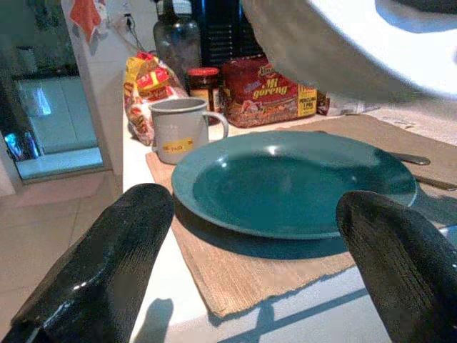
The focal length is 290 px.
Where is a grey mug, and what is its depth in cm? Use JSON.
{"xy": [183, 128], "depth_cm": 38.7}
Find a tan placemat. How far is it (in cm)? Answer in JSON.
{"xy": [235, 268], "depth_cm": 22.2}
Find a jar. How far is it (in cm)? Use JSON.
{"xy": [203, 78], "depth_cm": 54.5}
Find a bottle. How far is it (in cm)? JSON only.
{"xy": [176, 33], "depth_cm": 55.1}
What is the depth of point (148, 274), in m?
0.086
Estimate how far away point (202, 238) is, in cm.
25.4
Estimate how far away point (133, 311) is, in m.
0.075
